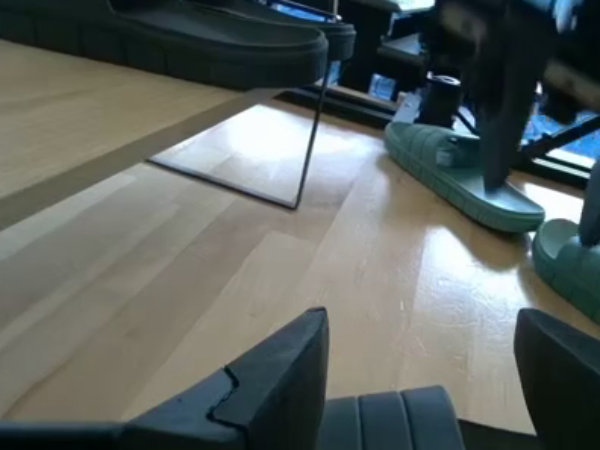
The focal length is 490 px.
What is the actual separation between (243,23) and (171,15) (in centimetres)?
4.2

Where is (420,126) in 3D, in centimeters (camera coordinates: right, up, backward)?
(16.0, 13.0, -63.8)

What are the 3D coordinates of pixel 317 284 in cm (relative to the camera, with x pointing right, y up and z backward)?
(1.5, -4.8, -39.7)

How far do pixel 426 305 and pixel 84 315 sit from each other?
0.817ft

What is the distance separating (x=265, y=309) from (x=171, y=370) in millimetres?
83

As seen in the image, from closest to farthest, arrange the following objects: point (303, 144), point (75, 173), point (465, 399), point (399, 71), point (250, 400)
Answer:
1. point (250, 400)
2. point (75, 173)
3. point (465, 399)
4. point (303, 144)
5. point (399, 71)

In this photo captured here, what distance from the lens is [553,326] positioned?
0.087m

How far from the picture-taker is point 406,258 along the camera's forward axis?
1.477ft

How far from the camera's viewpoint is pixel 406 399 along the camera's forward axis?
0.245 meters

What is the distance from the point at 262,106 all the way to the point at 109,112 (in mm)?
531

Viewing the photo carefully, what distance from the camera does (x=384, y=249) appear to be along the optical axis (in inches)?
18.03

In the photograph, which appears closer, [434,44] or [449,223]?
[434,44]

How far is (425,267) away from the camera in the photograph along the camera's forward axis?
1.452 feet

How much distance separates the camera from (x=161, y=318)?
13.33 inches

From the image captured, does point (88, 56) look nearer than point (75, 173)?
No

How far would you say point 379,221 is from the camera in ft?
1.656

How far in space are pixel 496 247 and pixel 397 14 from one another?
0.674 meters

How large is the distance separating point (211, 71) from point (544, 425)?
0.847 feet

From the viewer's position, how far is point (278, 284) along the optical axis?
15.33 inches

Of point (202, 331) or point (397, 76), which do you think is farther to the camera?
point (397, 76)

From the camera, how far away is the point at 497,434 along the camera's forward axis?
257 millimetres

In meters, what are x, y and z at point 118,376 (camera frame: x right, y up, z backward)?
(-0.102, -0.087, -0.293)

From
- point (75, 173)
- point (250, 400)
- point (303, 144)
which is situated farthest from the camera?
point (303, 144)
